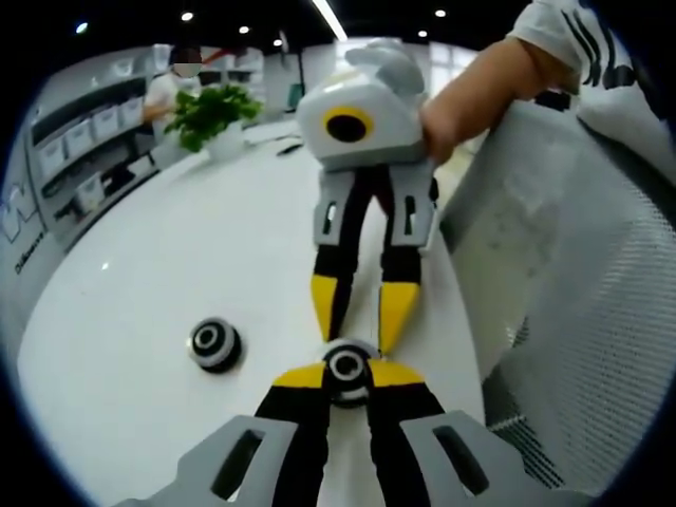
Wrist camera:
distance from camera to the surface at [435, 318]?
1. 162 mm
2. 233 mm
1
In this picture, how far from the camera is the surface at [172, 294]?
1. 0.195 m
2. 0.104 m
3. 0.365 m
1
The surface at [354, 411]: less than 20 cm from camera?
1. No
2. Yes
2
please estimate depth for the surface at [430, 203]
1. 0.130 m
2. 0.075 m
1
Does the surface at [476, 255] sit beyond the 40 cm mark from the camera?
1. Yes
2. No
2
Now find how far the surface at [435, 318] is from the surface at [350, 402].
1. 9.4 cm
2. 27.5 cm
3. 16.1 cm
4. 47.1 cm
1
